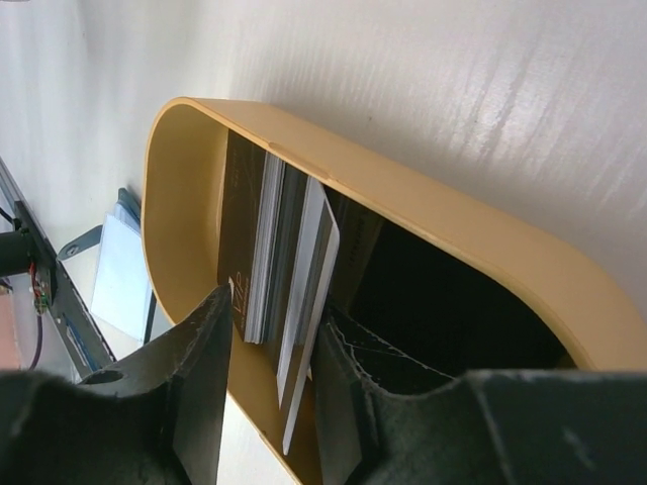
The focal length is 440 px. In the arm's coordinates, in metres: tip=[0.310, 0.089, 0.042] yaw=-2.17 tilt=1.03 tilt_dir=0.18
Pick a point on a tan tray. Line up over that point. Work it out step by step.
Tan tray: pixel (556, 280)
Where the gripper would land: (277, 290)
Offset right in the image ≈ 0.085 m
Offset up in the image ≈ 0.026 m
Image right, in the arm's axes = (cos(yaw), sin(yaw)) = (cos(-2.17), sin(-2.17)) = (-0.564, -0.826)
Image up, in the arm's axes = (-sin(yaw), cos(yaw)) = (0.826, -0.564)
Move = offset right × image right + offset up × image up = 0.085 × (-0.564, -0.826) + 0.026 × (0.826, -0.564) = (-0.026, -0.085) m
Target = tip + move = (0.310, 0.089) + (-0.026, -0.085) = (0.284, 0.004) m
Length of the move = √((-0.026)² + (-0.085)²) = 0.089 m
Lined up before the move (within 0.02 m)? 0.089 ≥ 0.02, so no
